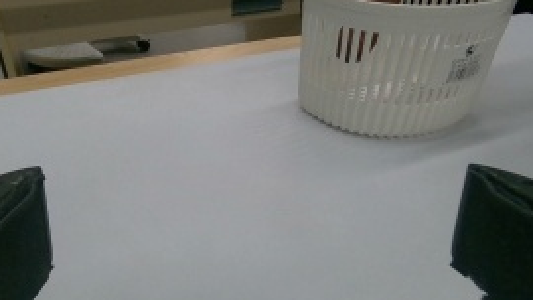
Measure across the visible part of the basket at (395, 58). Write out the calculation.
Physical size ≈ 13.9 cm
Edge pixels: (305, 9), (482, 76)
Size in the image = √((482 − 305)² + (76 − 9)²) = 189 px
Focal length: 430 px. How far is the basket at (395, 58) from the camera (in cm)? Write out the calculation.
Distance = focal length × physical size ÷ size in the image = 430 × 13.9 ÷ 189 = 31.6 cm
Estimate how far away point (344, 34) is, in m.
0.295
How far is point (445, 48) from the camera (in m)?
0.282
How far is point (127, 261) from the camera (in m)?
0.227
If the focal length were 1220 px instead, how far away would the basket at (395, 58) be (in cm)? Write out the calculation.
Distance = focal length × physical size ÷ size in the image = 1220 × 13.9 ÷ 189 = 89.7 cm
